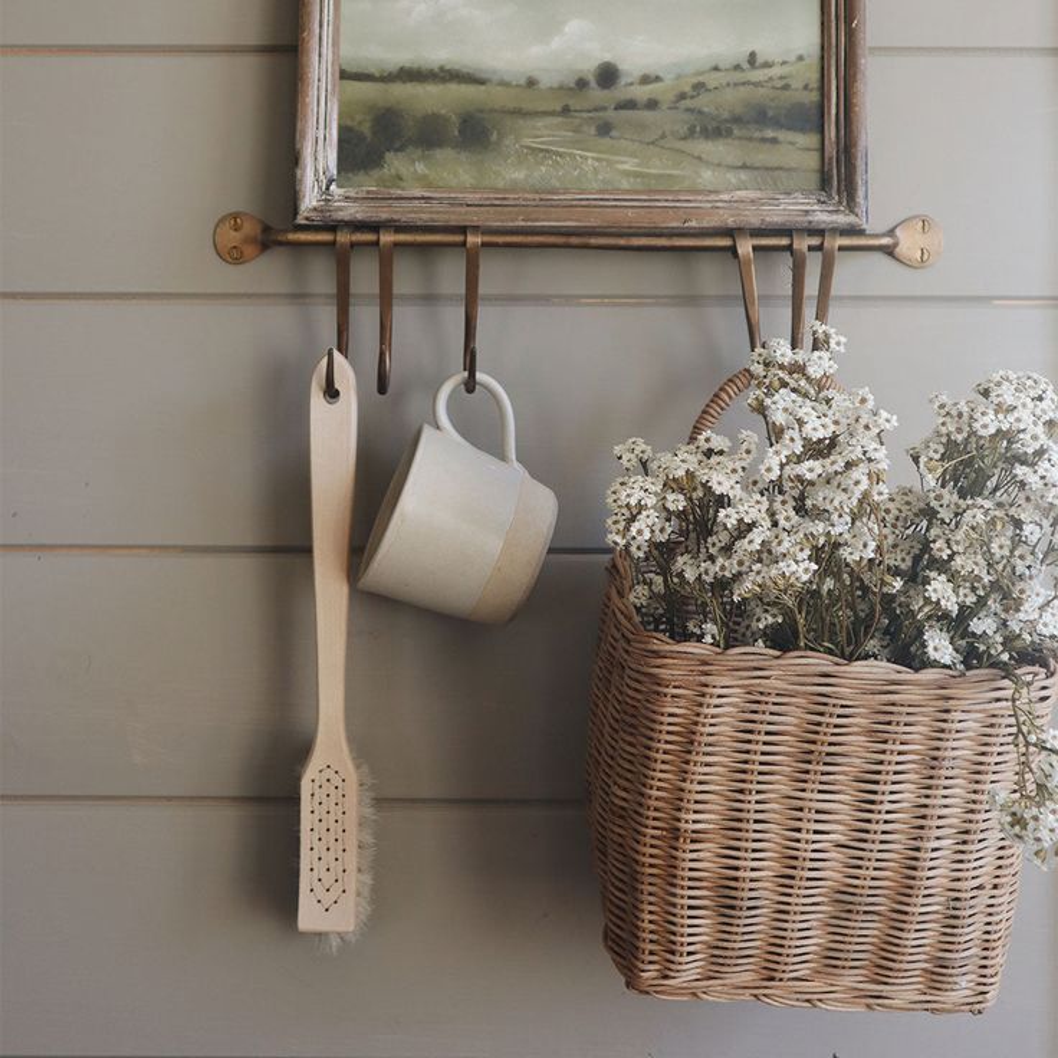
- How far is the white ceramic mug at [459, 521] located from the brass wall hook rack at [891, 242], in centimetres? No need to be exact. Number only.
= 25
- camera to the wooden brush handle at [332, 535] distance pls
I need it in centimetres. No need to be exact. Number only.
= 78
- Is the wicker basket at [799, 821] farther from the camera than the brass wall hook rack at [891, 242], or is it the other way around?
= brass wall hook rack
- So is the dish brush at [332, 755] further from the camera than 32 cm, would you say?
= Yes.
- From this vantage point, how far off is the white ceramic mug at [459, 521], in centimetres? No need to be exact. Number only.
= 75
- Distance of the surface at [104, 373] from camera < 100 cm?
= Yes.
